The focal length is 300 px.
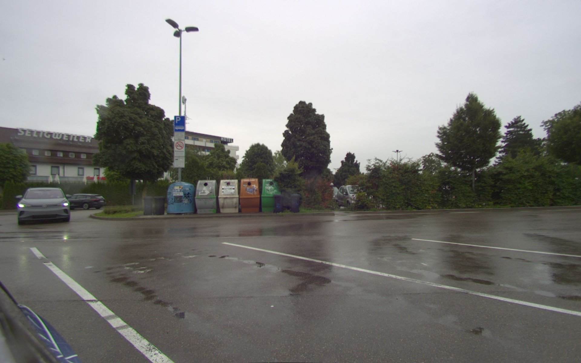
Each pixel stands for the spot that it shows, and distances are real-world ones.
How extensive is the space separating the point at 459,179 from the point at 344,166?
39.7 m

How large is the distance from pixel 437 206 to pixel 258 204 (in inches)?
392

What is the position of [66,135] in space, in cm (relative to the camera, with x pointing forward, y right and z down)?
(5657, -4118, -821)

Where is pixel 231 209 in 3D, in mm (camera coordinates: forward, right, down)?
(15475, -2798, 1437)

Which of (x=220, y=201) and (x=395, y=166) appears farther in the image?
(x=220, y=201)

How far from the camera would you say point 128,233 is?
10.1 metres

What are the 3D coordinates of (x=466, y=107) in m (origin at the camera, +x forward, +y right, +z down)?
(17.44, 10.45, -4.12)

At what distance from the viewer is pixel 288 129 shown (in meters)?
19.7

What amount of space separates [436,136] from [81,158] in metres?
60.1

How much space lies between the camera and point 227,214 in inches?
611

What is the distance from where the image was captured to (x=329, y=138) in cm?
2022

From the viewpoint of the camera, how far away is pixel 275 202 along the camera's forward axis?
48.5ft

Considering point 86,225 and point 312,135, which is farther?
point 312,135

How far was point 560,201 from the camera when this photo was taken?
1708 centimetres

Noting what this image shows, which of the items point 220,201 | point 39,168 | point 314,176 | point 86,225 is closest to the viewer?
point 86,225

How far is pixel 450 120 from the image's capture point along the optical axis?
1875 centimetres

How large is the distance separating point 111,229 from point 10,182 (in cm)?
3530

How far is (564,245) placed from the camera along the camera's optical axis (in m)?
17.2

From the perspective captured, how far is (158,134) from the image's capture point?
17.4 meters

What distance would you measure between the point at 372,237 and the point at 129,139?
14.5 metres

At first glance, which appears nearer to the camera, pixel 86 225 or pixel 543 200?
pixel 86 225

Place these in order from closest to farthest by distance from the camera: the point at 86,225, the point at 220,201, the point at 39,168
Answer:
the point at 86,225
the point at 220,201
the point at 39,168

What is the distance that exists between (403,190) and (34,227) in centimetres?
1761
